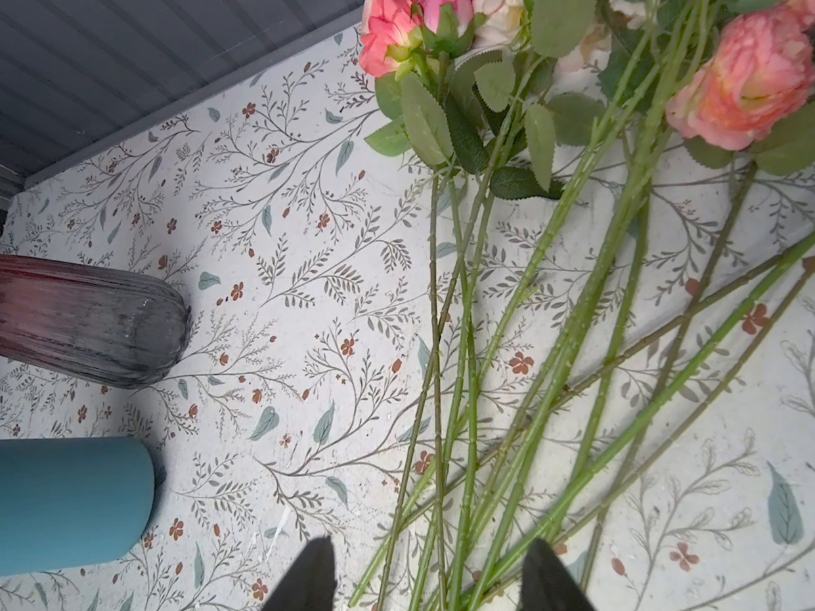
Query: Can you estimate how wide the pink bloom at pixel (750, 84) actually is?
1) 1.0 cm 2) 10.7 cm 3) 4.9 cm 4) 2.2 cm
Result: 3) 4.9 cm
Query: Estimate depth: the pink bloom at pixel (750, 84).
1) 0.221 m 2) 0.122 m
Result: 1) 0.221 m
